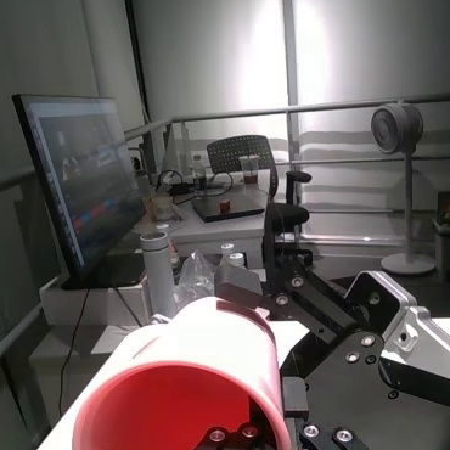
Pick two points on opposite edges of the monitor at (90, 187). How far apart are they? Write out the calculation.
Physical span ≈ 36.0 cm
Opposite edges: (62, 98), (110, 247)
Apparent span = √((110 − 62)² + (247 − 98)²) = 157 px
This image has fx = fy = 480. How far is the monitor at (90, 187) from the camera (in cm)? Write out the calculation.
Depth = focal length × physical span ÷ apparent span = 480 × 36.0 ÷ 157 = 110.1 cm
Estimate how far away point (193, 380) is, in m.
0.215
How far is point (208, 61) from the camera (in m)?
3.225
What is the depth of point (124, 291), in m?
1.171
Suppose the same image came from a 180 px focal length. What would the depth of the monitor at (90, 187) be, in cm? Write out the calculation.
Depth = focal length × physical span ÷ apparent span = 180 × 36.0 ÷ 157 = 41.3 cm
